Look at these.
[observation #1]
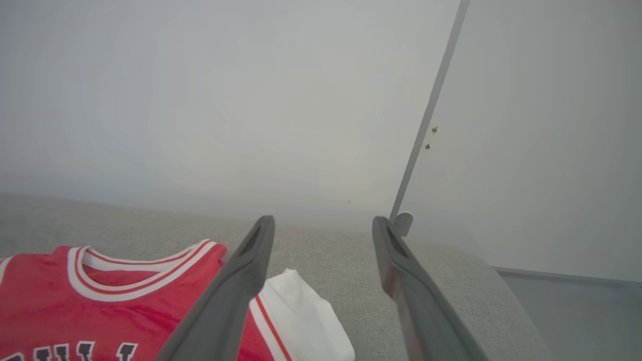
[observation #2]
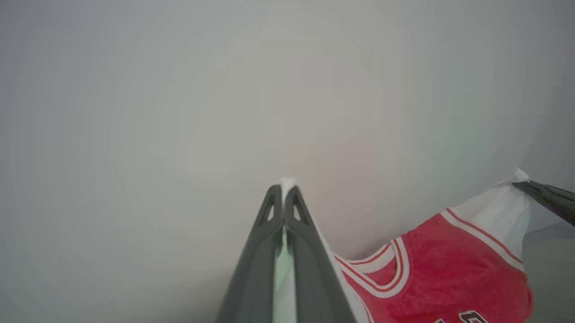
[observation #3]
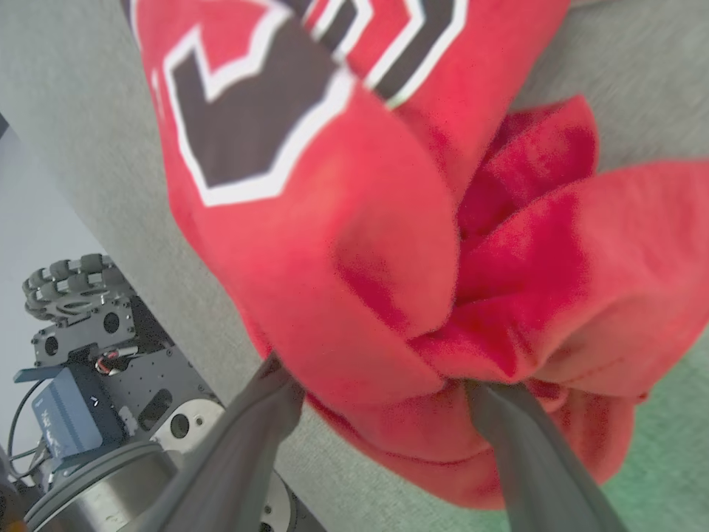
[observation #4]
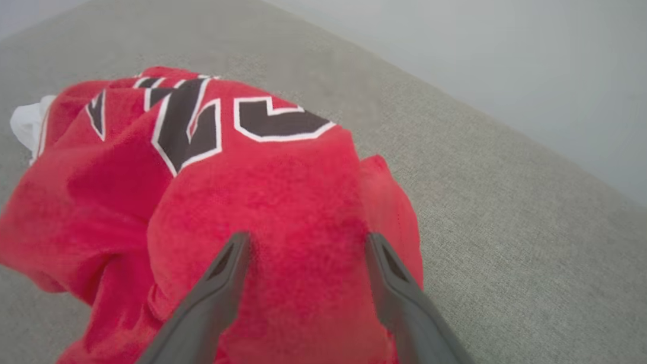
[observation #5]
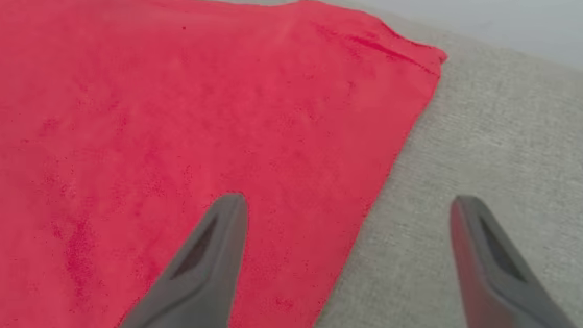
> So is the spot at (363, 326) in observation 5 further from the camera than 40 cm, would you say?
no
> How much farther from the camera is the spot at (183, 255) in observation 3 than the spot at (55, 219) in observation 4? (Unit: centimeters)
3.9
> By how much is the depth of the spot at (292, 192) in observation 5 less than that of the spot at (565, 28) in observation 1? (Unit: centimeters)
17.1
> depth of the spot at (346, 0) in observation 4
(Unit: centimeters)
44.4
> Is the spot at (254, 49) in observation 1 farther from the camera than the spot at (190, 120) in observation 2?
yes
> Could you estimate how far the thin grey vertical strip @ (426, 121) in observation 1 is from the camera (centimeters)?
43.3
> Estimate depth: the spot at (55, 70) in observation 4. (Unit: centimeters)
27.9
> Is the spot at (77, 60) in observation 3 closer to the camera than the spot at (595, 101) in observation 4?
yes
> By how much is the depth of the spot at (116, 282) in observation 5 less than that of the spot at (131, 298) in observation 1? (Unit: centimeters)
3.2
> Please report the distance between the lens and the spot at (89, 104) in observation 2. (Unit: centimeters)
16.1
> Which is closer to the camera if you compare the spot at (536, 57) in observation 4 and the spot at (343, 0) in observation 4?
spot at (536, 57) in observation 4
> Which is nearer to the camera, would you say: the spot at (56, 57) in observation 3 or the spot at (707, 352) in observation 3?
spot at (707, 352) in observation 3
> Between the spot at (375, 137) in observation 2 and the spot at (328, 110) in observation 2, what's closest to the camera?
spot at (328, 110) in observation 2
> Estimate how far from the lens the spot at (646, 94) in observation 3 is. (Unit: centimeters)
8.8
